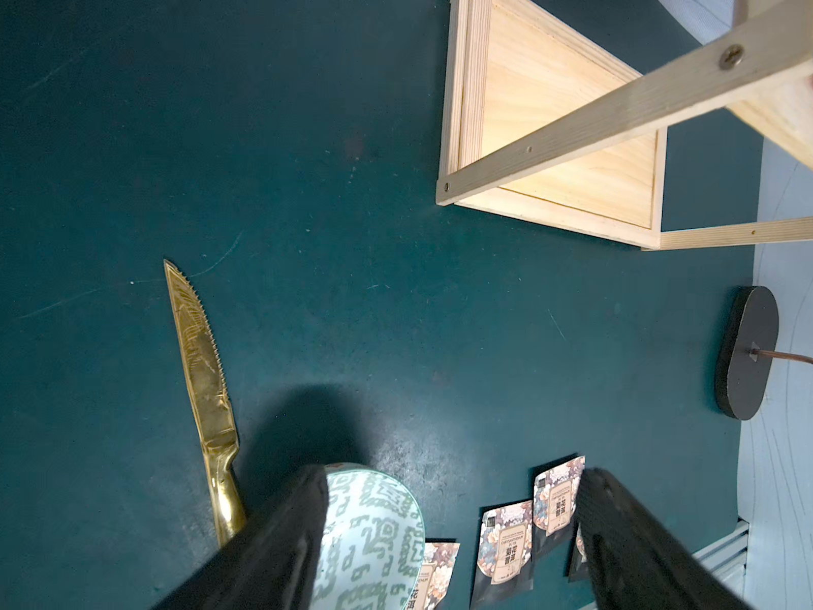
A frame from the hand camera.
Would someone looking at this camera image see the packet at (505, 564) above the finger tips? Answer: No.
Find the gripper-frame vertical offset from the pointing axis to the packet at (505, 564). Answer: It's 0.29 m down in the gripper's frame.
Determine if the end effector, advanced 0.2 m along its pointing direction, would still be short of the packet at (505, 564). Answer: No.
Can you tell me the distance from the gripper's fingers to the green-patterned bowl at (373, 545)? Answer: About 0.21 m.
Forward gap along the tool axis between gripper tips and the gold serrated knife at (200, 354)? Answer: Still 0.11 m.
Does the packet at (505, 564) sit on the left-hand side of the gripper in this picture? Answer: No.
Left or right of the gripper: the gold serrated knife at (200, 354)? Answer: Should be left.
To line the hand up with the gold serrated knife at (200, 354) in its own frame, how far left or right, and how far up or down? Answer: Go 0.16 m left and 0.04 m down.
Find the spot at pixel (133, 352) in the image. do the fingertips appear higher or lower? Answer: In the image, the fingertips appear lower than the spot at pixel (133, 352).
